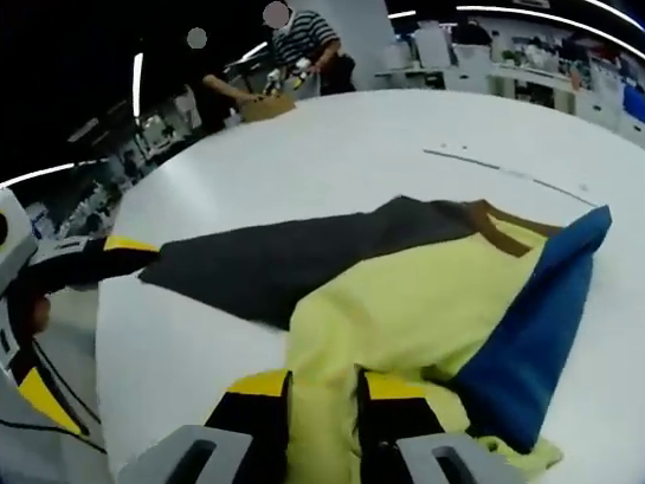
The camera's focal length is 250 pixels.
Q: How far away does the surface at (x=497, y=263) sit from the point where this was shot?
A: 6.2 inches
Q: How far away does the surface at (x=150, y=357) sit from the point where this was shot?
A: 7.5 inches
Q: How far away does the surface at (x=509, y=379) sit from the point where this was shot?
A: 3.2 inches
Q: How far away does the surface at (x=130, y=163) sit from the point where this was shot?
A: 146.9 inches
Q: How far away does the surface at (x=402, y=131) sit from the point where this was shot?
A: 17.0 inches
